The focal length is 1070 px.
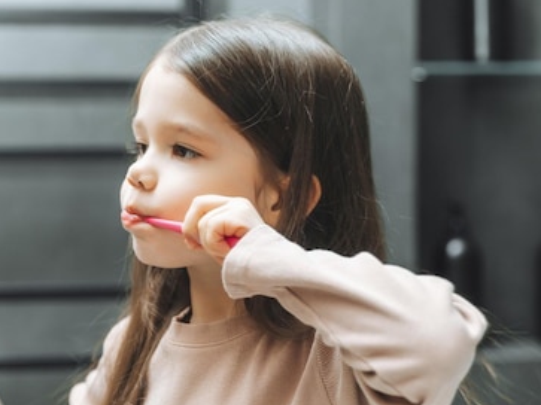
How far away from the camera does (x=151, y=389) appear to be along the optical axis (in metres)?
0.56

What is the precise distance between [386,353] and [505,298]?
1.11m

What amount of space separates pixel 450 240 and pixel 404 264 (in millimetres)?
168

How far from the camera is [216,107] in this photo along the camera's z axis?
0.50m

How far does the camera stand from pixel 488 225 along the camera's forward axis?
150 centimetres

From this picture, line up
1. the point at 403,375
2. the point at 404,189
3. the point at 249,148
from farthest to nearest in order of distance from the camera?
1. the point at 404,189
2. the point at 249,148
3. the point at 403,375

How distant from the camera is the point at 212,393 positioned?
20.7 inches

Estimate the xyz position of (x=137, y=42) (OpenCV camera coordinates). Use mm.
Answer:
(-194, -234, 1566)

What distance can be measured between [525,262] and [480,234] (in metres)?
0.07

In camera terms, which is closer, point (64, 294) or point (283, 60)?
point (283, 60)

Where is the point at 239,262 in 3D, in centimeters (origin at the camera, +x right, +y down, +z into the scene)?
(-1, 2, 43)

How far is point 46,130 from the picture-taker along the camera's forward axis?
1.54m

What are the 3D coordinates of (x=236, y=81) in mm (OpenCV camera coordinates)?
(-16, -57, 508)

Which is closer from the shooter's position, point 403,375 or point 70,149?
point 403,375

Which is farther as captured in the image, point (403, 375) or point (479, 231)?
point (479, 231)

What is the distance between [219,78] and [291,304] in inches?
4.8

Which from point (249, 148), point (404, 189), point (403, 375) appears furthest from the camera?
point (404, 189)

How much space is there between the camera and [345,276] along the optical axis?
44 cm

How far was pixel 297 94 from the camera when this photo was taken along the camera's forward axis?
1.71 feet

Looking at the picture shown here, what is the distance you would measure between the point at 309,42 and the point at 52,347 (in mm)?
1100

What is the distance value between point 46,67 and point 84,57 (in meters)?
0.06

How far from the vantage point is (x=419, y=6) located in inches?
57.5

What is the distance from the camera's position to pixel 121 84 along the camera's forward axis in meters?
1.51
